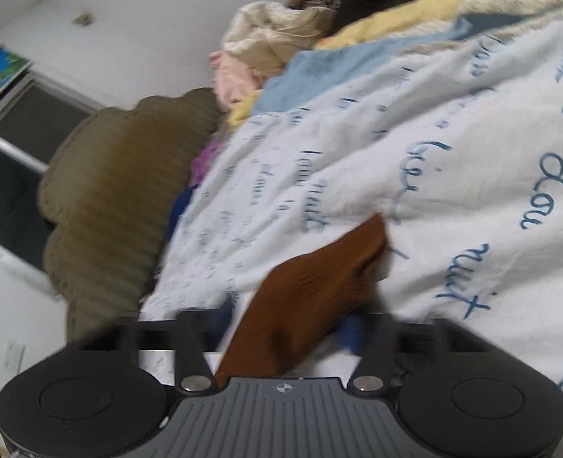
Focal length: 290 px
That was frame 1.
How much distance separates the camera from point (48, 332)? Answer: about 0.91 meters
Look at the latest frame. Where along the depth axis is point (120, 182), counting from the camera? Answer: about 1.28 meters
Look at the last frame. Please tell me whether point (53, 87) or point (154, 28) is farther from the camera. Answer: point (154, 28)
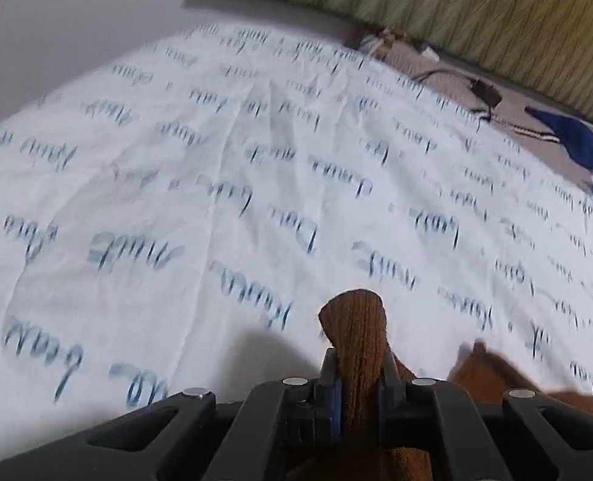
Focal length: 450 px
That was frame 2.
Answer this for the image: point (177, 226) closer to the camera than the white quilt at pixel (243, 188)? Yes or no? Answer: yes
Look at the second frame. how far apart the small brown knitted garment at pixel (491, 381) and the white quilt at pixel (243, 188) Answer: about 0.18 meters
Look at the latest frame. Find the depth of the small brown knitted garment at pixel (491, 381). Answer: about 0.22 meters
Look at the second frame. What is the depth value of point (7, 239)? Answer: about 0.19 meters
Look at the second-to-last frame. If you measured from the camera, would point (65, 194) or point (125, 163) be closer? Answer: point (65, 194)
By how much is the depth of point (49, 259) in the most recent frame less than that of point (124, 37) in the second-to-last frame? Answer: 1.38 meters
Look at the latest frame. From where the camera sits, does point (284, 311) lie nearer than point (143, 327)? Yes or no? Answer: no
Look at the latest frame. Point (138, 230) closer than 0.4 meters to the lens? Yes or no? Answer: yes
